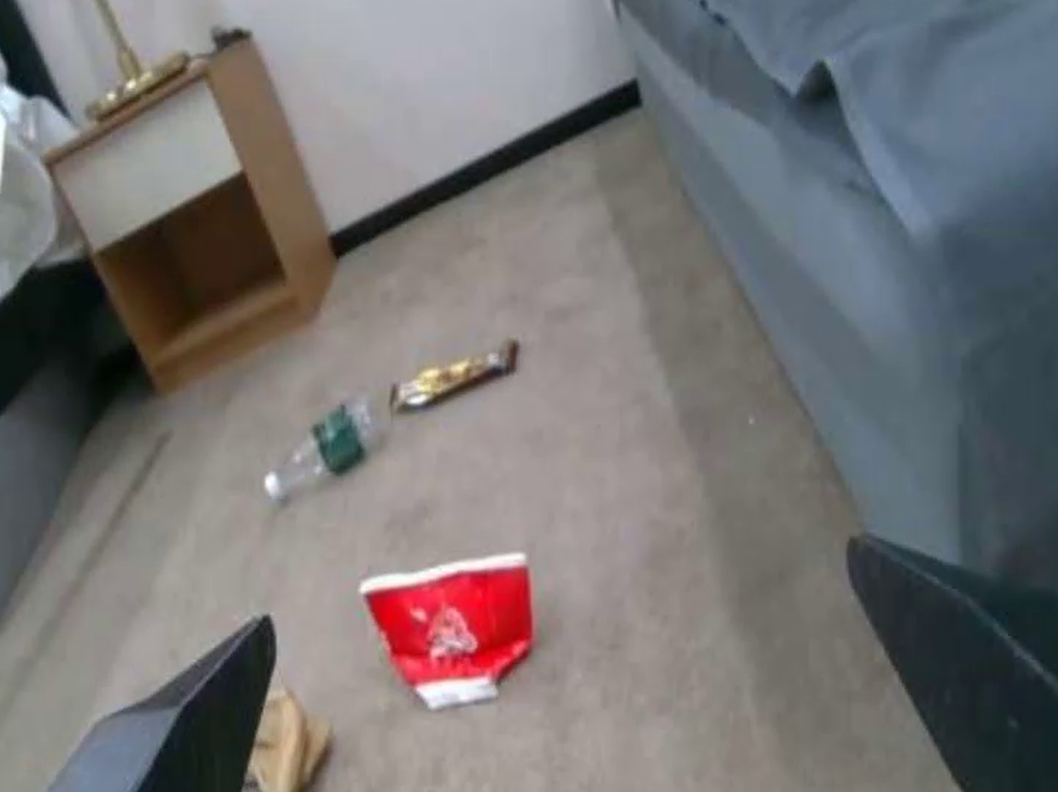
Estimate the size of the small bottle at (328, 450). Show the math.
True size ~ 21.2 cm
Edge pixels: (270, 497), (387, 403)
Size in the image = sqrt((387 - 270)**2 + (497 - 403)**2) = 150 px
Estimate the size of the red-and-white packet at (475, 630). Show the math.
True size ~ 14.0 cm
Edge pixels: (387, 645), (531, 621)
Size in the image = sqrt((531 - 387)**2 + (645 - 621)**2) = 146 px
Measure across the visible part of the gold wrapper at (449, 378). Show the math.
True size ~ 20.3 cm
Edge pixels: (390, 402), (517, 351)
Size in the image = sqrt((517 - 390)**2 + (402 - 351)**2) = 137 px
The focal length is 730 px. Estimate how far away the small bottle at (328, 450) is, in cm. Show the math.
Depth = focal length * true size / size in the image = 730 * 21.2 / 150 = 103.2 cm
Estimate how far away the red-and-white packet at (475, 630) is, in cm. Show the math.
Depth = focal length * true size / size in the image = 730 * 14.0 / 146 = 70.0 cm
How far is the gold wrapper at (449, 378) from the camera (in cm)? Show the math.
Depth = focal length * true size / size in the image = 730 * 20.3 / 137 = 108.2 cm
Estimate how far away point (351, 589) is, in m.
0.85
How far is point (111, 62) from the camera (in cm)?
165.8
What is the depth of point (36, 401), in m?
1.46
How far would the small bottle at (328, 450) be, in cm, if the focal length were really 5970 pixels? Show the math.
Depth = focal length * true size / size in the image = 5970 * 21.2 / 150 = 843.8 cm
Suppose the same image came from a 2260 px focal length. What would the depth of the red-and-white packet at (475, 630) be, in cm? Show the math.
Depth = focal length * true size / size in the image = 2260 * 14.0 / 146 = 216.7 cm
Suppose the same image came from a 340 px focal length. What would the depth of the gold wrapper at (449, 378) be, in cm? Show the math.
Depth = focal length * true size / size in the image = 340 * 20.3 / 137 = 50.4 cm
